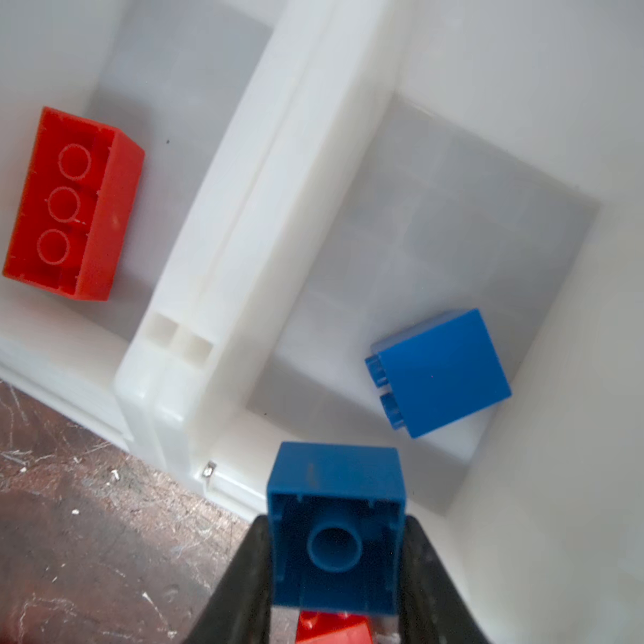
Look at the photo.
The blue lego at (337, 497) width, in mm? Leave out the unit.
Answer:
30
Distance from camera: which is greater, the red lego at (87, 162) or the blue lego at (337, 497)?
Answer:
red lego
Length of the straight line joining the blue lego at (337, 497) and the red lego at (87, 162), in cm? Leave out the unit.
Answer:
15.2
